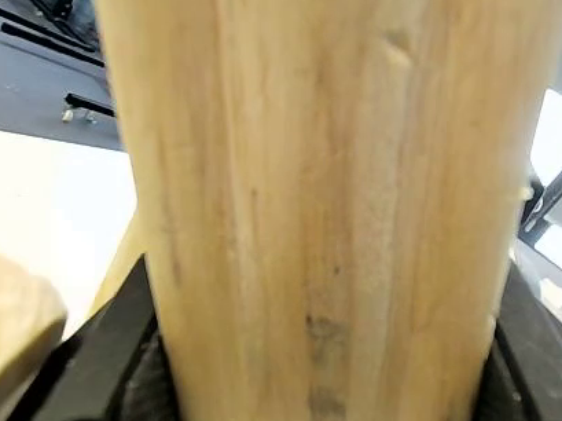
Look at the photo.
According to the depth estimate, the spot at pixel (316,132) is 4.6 cm from the camera.
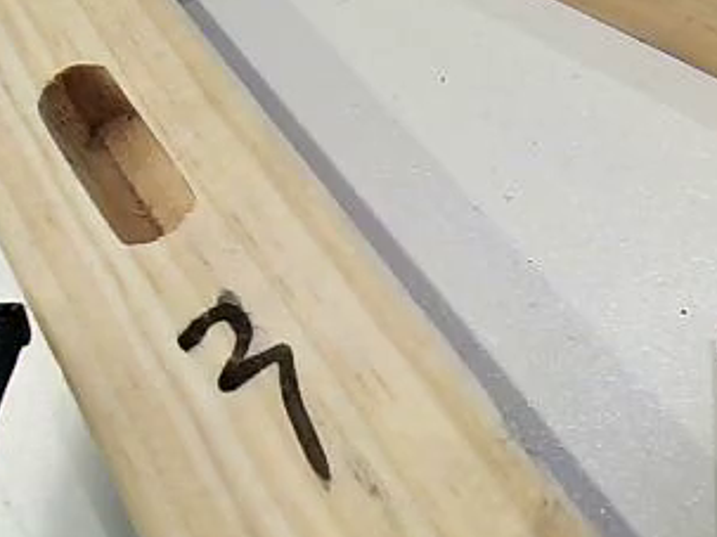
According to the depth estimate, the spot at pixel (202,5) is 16.6 cm from the camera.
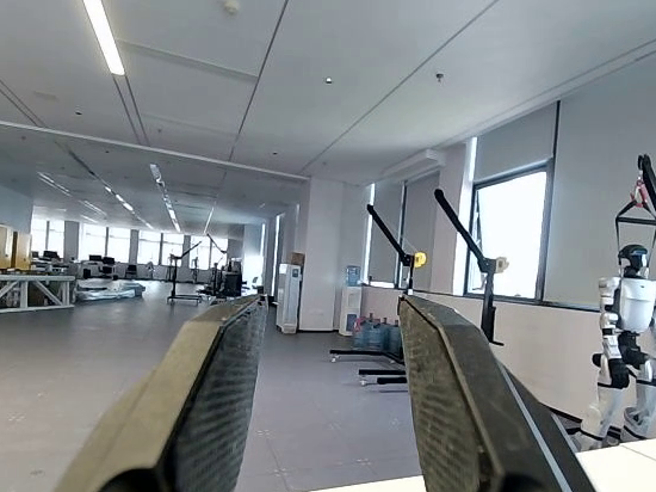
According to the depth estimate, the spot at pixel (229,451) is 7.2 cm from the camera.
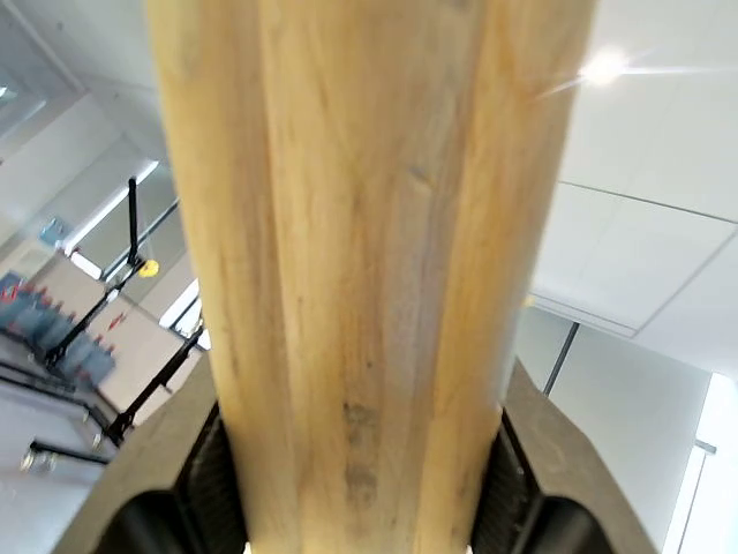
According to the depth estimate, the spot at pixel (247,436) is 6.3 cm from the camera.
